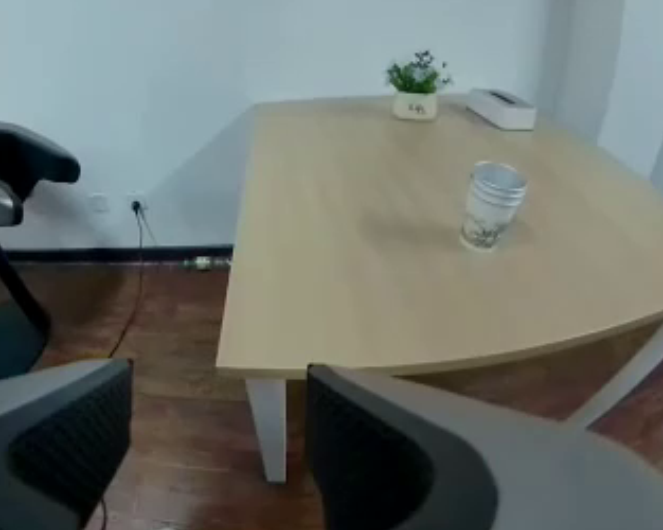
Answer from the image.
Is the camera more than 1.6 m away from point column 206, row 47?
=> No.
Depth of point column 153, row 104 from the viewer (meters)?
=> Approximately 0.933 m.
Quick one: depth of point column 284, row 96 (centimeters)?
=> 101.5 cm.
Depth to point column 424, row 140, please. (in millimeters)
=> It's roughly 784 mm from the lens.
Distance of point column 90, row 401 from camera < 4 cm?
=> No.
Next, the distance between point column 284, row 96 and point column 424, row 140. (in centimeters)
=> The distance is about 52.4 cm.
